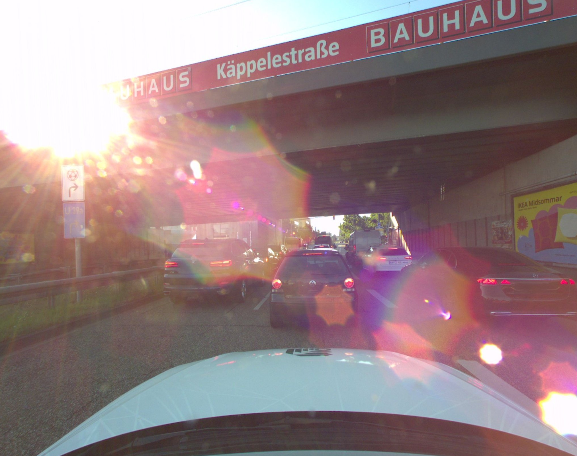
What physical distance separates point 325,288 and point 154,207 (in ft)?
75.7

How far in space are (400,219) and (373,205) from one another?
486 cm

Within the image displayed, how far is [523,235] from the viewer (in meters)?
10.3

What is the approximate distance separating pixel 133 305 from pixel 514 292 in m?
8.33

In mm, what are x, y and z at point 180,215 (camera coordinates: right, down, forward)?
(-11439, -1295, 30564)

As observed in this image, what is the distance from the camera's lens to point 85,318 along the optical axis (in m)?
5.79

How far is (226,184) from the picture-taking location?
1619 centimetres

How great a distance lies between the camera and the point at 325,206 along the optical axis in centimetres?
2689

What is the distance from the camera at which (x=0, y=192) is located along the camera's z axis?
641 inches

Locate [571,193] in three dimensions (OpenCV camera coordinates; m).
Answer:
(8.78, -1.05, 8.10)

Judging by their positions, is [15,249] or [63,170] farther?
[15,249]

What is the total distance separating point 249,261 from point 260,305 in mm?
1980

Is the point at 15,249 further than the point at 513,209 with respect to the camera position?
Yes

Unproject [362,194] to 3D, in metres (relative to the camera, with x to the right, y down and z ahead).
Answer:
(5.68, -2.46, 20.95)

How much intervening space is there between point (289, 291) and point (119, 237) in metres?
38.1

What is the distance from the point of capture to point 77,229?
30735 millimetres

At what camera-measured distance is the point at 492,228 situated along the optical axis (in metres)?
12.6

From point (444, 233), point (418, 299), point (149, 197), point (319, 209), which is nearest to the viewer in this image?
point (418, 299)

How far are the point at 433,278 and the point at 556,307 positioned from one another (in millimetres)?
2151

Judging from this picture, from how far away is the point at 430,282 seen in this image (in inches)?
247

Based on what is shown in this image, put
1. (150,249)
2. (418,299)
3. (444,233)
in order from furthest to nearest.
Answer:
1. (150,249)
2. (444,233)
3. (418,299)

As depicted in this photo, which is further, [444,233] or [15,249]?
[15,249]

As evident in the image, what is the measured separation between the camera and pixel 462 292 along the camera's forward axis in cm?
493
